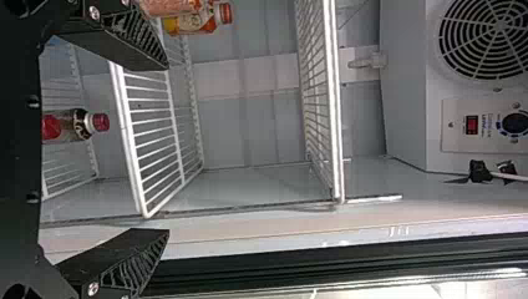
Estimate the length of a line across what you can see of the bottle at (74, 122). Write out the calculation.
True span ≈ 6.3 cm
Opposite edges: (74, 109), (76, 141)
Span in pixels = √((76 - 74)² + (141 - 109)²) = 32 px
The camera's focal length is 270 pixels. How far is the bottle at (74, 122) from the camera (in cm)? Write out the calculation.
Depth = focal length × true span / span in pixels = 270 × 6.3 / 32 = 53.2 cm
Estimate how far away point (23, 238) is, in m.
0.070
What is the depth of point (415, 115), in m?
0.530
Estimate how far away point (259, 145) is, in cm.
72.7
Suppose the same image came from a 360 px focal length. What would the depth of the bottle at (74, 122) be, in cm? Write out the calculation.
Depth = focal length × true span / span in pixels = 360 × 6.3 / 32 = 70.9 cm
